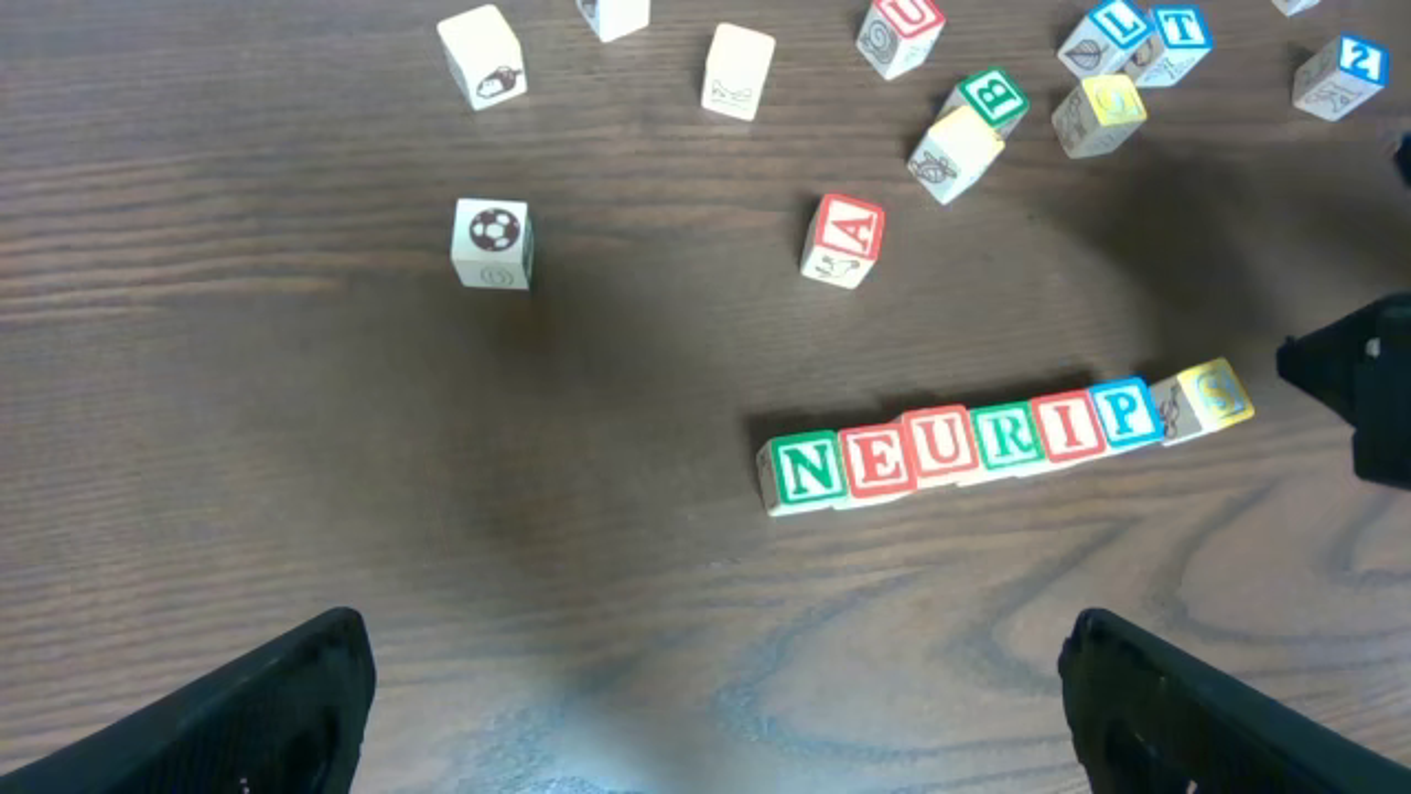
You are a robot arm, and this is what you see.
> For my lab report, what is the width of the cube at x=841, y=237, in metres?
Maybe 0.033 metres.
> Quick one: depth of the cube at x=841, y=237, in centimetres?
Roughly 33.0 centimetres.
